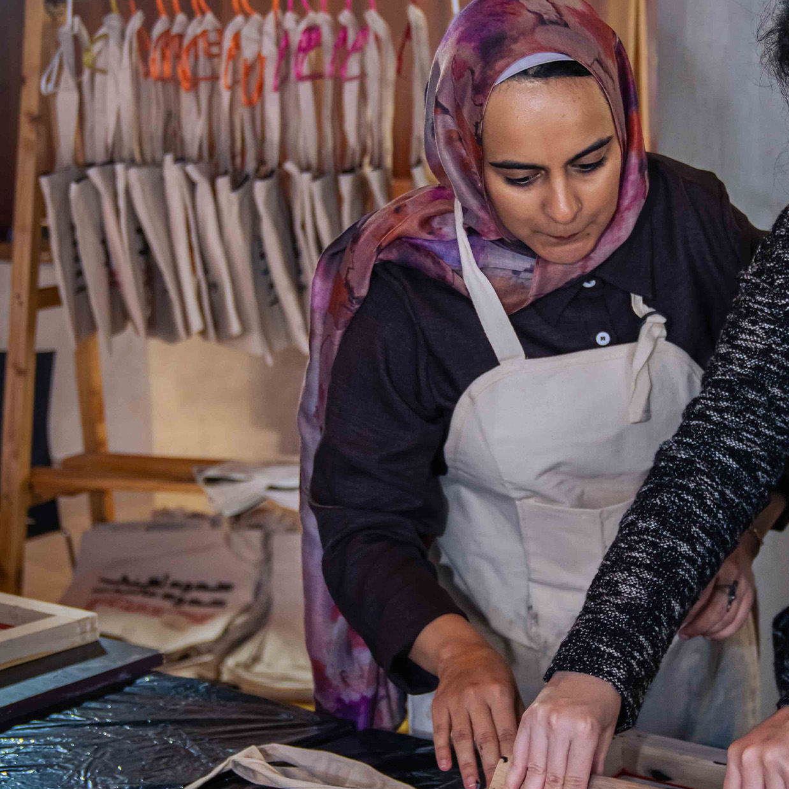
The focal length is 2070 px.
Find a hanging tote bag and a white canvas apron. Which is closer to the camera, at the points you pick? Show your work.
Hanging tote bag: at (67, 174), depth ≈ 360.3 cm
White canvas apron: at (570, 508), depth ≈ 237.6 cm
Comparison: 237.6 < 360.3
Closer: white canvas apron
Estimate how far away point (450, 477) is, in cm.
242.4
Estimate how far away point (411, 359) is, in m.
2.291
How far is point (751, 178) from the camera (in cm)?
298.4
